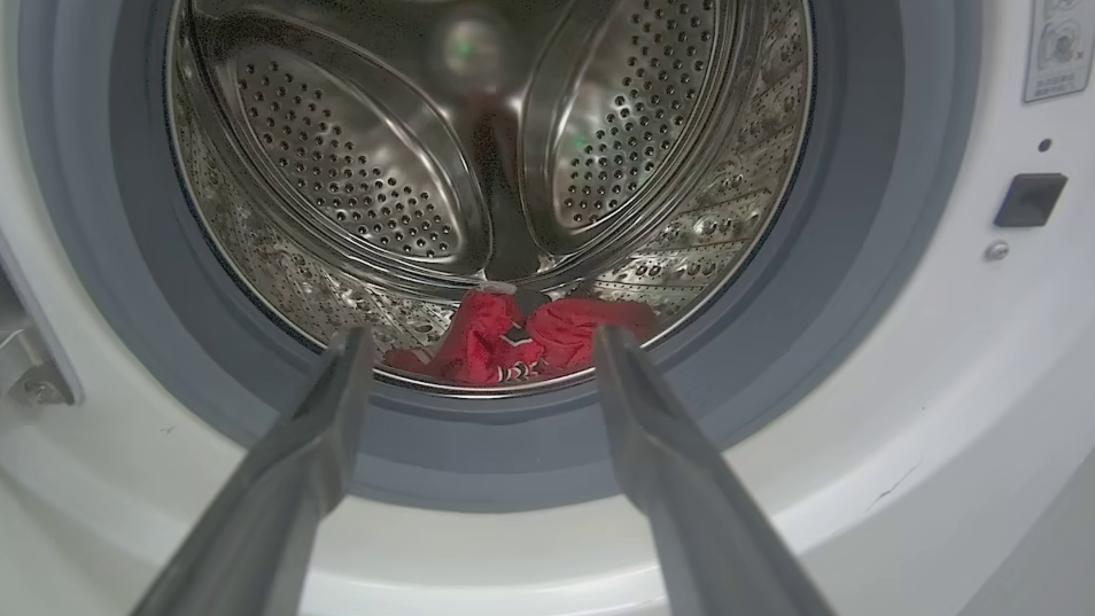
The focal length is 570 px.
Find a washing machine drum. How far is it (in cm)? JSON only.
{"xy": [375, 110], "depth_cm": 56.6}
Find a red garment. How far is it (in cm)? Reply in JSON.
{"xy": [565, 322], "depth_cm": 40.6}
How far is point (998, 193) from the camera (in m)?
0.216
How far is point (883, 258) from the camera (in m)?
0.227
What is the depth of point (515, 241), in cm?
65.3
